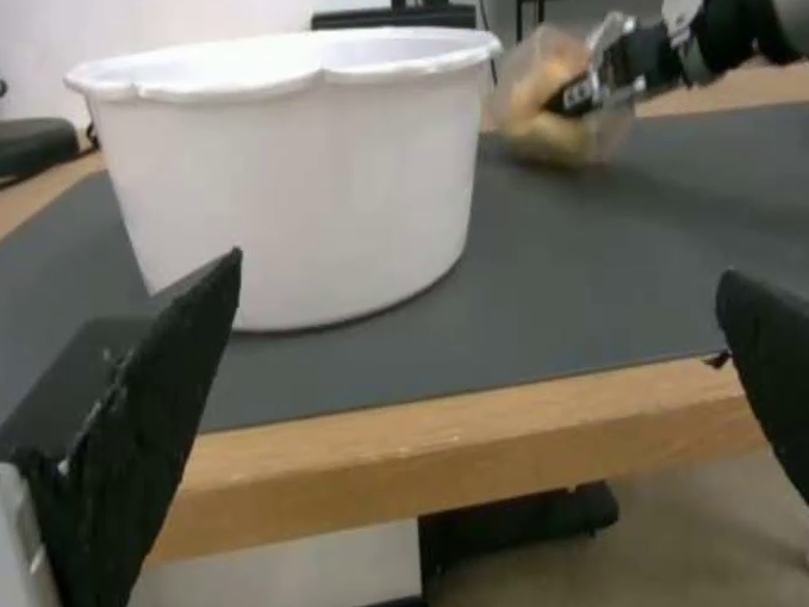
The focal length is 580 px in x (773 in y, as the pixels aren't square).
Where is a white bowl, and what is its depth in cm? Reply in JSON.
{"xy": [315, 152], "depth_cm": 25.0}
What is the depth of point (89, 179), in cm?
54.9
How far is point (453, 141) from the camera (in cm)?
29.5
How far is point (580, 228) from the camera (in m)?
0.38
